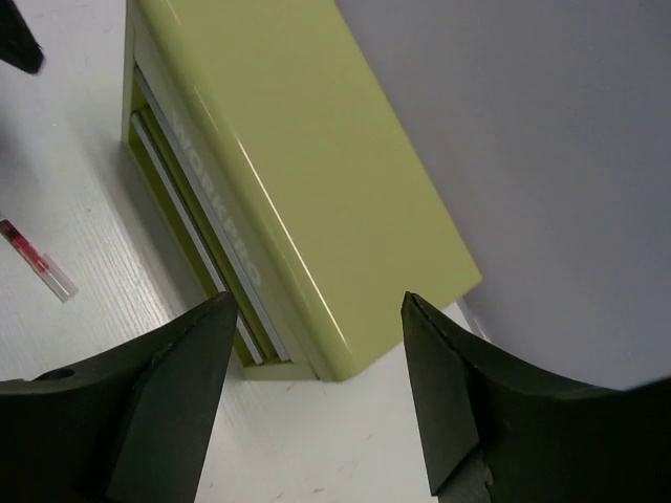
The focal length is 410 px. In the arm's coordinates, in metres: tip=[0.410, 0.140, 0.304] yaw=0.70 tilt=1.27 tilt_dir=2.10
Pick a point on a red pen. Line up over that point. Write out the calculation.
Red pen: pixel (43, 266)
Going straight down, the gripper lands at: (185, 362)
Gap right in the image ~ -0.130 m
Gap up in the image ~ 0.073 m
Image right, in the arm's axes = (cos(yaw), sin(yaw)) = (cos(0.70), sin(0.70)) = (0.765, 0.644)
Image up, in the arm's axes = (-sin(yaw), cos(yaw)) = (-0.644, 0.765)
Move = gap right * image right + gap up * image up = -0.130 * (0.765, 0.644) + 0.073 * (-0.644, 0.765) = (-0.146, -0.028) m
Target = tip + move = (0.410, 0.140) + (-0.146, -0.028) = (0.264, 0.112) m
Length of the move = sqrt((-0.146)**2 + (-0.028)**2) = 0.149 m
Lined up to begin with (within 0.02 m)? 0.149 >= 0.02, so no
